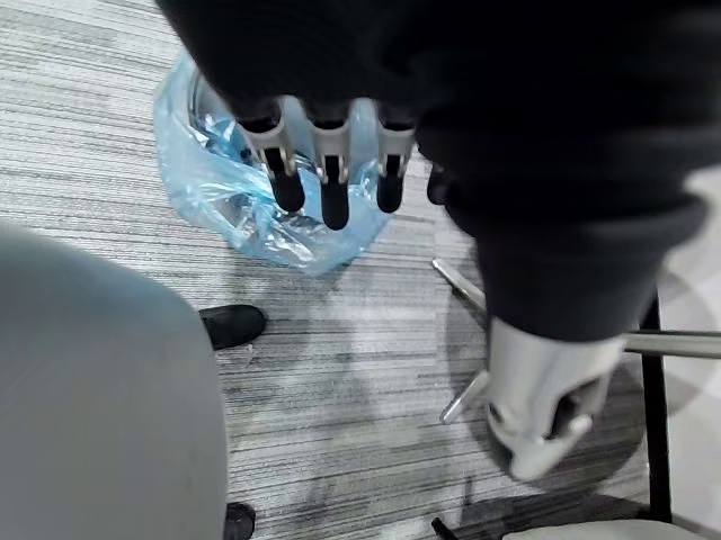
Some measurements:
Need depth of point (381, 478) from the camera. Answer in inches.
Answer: That's 24.3 inches.
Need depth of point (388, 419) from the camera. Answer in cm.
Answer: 63.3 centimeters.
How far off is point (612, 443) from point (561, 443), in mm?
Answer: roughly 1017 millimeters
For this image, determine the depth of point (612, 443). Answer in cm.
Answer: Point (612, 443) sits about 83.5 centimeters away.
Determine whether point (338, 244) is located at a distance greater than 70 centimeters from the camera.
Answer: Nope
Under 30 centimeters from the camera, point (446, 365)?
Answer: Nope
